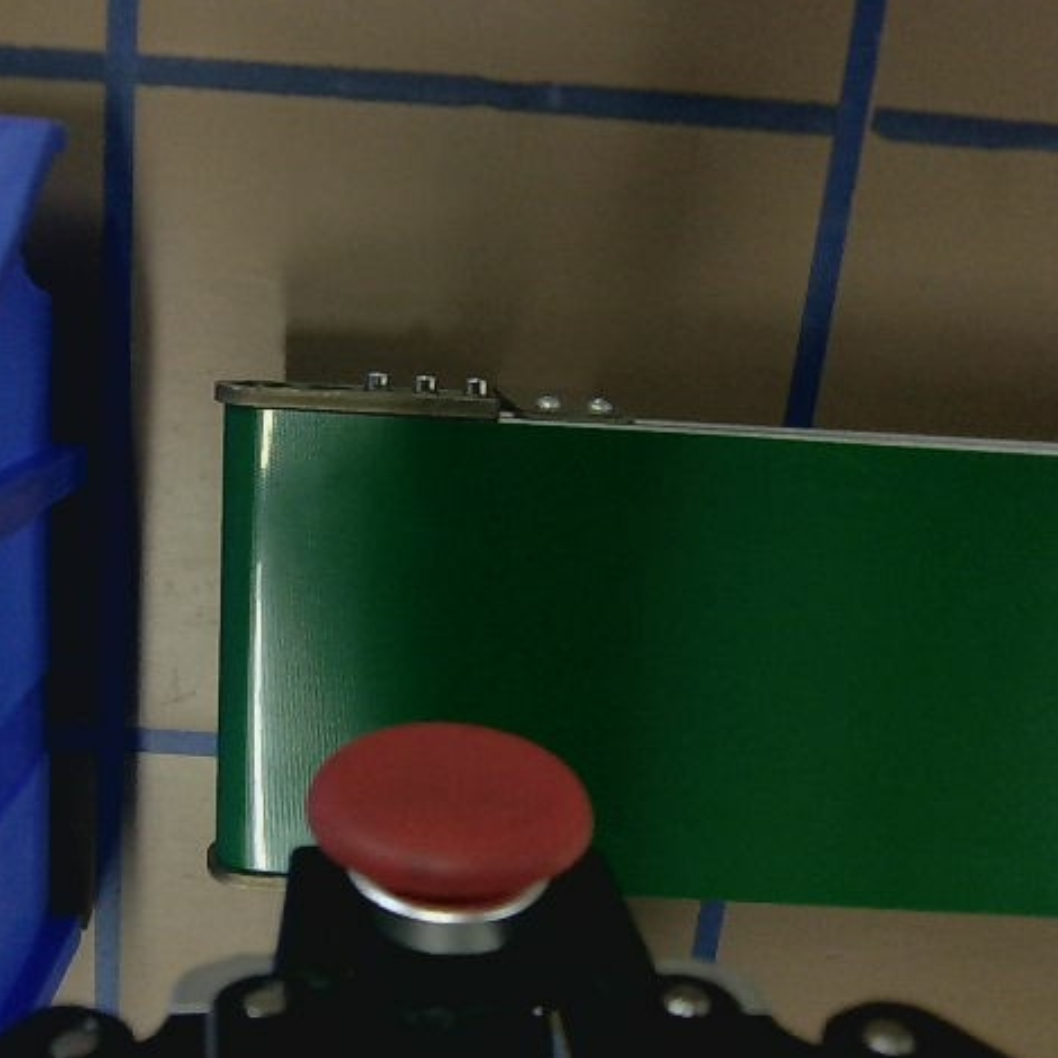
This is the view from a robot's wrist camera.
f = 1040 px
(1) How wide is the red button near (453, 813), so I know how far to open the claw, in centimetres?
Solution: 3.8 cm.
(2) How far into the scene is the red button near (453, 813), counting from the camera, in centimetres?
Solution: 13.6 cm.
